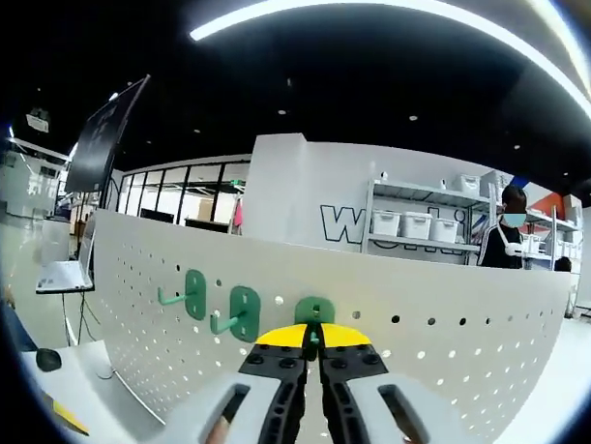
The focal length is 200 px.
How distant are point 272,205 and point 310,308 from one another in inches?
101.78

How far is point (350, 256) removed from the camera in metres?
0.118

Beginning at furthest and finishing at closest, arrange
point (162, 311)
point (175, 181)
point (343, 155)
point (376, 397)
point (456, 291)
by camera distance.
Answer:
point (175, 181), point (343, 155), point (162, 311), point (456, 291), point (376, 397)

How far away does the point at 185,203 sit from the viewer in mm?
3987

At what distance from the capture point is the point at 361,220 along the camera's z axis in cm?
246.4

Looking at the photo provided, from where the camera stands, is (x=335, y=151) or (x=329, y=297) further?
(x=335, y=151)

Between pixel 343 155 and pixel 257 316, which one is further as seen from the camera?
pixel 343 155

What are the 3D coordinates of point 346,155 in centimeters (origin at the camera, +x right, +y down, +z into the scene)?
(69.2, -92.2, 264.5)

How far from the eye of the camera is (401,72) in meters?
1.434

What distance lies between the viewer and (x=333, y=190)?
262.8 cm

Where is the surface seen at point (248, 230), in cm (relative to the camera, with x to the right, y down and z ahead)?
(-63.9, 11.5, 270.9)

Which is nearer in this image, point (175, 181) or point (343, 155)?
point (343, 155)

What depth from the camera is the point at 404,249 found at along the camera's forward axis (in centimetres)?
223.6

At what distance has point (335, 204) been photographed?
259.3cm

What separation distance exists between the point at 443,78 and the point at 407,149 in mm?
1243

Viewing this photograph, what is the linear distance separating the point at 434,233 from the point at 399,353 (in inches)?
83.77

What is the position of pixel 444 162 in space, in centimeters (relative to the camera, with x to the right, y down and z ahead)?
(203.1, -85.5, 218.9)

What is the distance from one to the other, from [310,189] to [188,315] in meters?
2.640

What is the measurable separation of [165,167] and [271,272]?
523.7cm

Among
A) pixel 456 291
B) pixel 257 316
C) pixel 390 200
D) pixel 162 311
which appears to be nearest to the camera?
pixel 456 291

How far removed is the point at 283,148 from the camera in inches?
109.31

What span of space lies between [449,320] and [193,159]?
4.682 metres

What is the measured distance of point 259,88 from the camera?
211.3 cm
